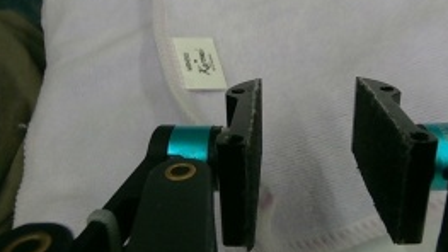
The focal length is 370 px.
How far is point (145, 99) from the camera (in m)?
0.15
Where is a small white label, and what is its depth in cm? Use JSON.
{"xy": [196, 60], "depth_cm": 16.1}
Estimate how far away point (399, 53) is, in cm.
15.1
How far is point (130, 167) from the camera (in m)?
0.14
